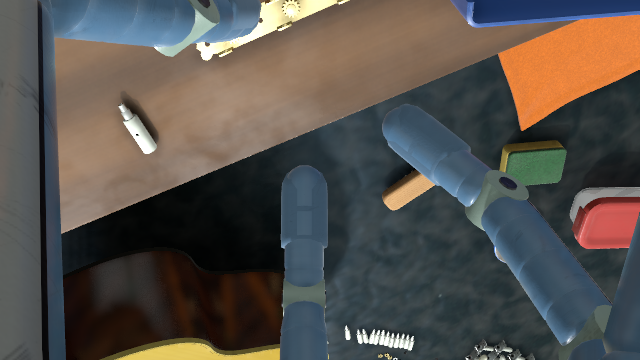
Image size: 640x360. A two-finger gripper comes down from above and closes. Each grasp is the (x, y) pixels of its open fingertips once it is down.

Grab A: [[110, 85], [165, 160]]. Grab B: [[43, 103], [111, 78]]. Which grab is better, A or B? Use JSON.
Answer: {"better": "A", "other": "misses"}

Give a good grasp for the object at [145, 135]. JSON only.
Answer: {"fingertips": [[115, 134], [159, 115]]}

